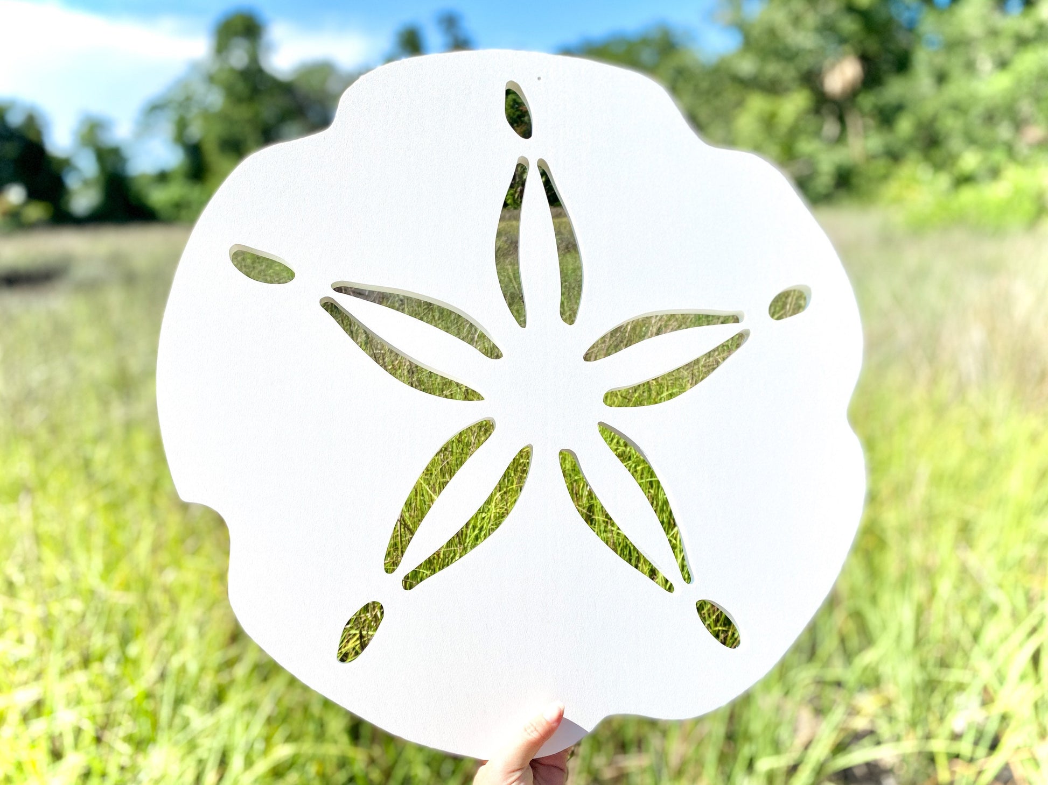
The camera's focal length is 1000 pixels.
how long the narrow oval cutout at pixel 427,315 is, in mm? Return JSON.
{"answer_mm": 106}
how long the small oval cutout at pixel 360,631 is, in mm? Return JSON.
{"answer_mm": 42}
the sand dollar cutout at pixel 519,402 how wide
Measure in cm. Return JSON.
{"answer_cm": 43.2}
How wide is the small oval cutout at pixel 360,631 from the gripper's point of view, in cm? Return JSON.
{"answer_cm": 1.8}
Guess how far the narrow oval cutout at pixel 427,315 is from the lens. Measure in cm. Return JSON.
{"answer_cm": 59.7}
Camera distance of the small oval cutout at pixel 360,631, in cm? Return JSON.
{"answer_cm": 59.5}
